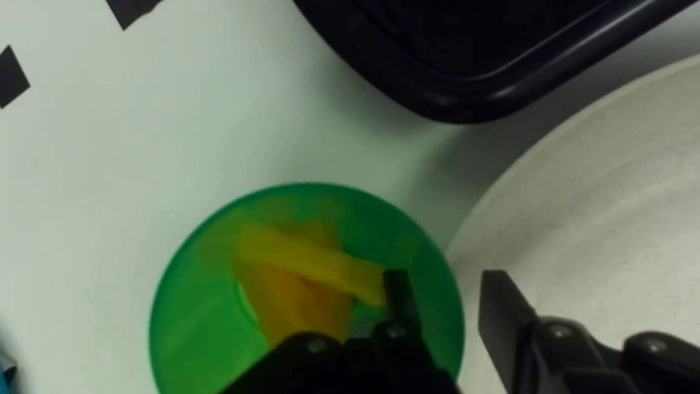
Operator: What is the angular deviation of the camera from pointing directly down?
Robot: 10°
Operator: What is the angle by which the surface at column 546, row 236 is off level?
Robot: 30°
